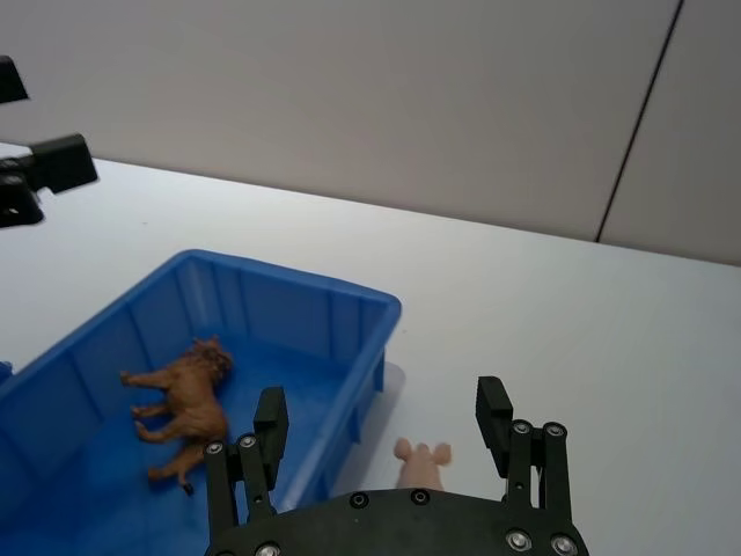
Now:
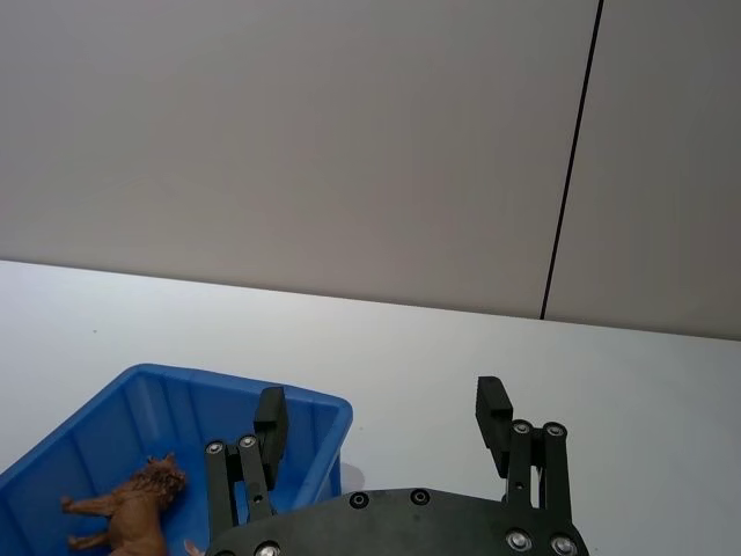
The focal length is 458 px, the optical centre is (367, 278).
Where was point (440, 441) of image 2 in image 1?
[483, 351]
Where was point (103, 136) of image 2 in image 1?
[153, 20]
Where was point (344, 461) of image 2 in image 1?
[388, 360]
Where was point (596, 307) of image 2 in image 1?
[661, 234]
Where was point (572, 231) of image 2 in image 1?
[648, 147]
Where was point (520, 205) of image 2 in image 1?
[593, 115]
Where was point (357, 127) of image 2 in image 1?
[421, 18]
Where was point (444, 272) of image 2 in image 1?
[499, 187]
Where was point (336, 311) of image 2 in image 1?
[383, 219]
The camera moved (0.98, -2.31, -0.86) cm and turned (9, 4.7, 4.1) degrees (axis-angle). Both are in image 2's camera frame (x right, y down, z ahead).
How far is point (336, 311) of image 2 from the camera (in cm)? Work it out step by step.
Match in image 1: (383, 219)
Lens distortion: small
With the camera's turn undone = (383, 219) rotated by (-9, -4.7, -4.1) degrees = (344, 292)
Disparity in y = 292 - 311 = -19 px
Pixels from centre = 292 - 278 = 14 px
Depth = (focal length * move down - pixels from centre * move ahead) / disparity = (458 * (-2.31) - 14 * (-0.86)) / (-19) = (-1057.98 - (-12.04)) / (-19) = -1045.94 / (-19) = 55.0 cm
